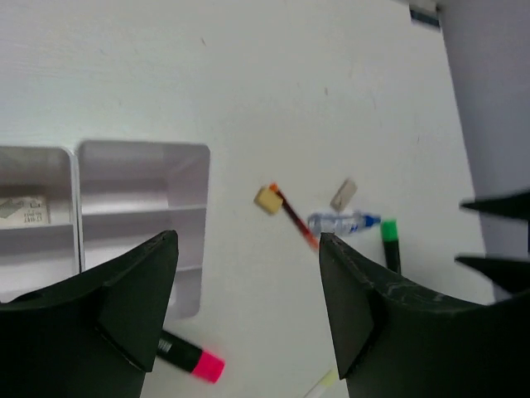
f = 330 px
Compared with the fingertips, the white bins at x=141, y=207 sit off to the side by 12 centimeters to the left.
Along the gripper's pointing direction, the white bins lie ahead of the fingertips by 14 centimeters.
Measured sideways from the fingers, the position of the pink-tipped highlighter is 7 centimeters to the left.
